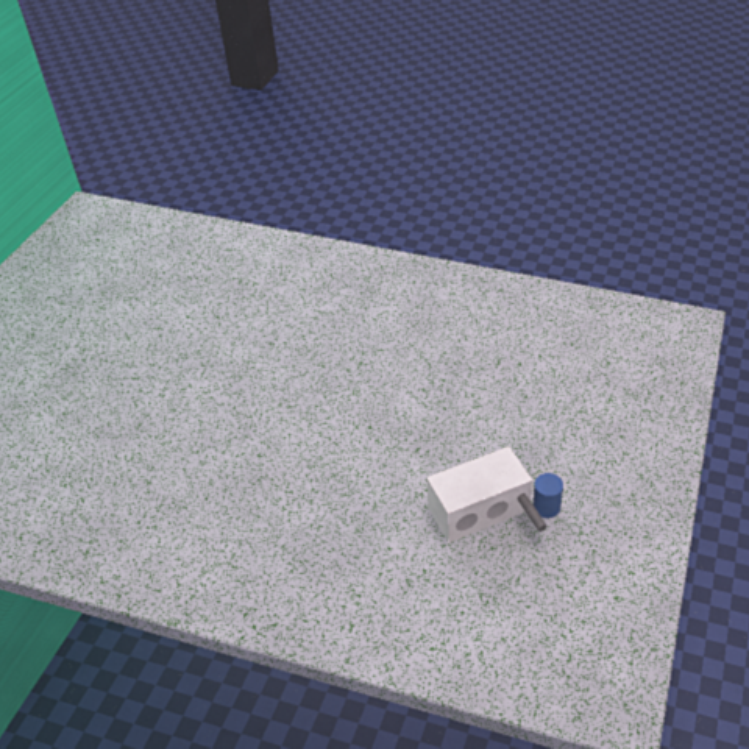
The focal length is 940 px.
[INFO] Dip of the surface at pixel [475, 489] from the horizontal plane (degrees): 0°
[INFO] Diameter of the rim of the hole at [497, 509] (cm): 3.1 cm
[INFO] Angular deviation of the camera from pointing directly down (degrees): 45°
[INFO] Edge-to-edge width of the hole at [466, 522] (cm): 3.1 cm
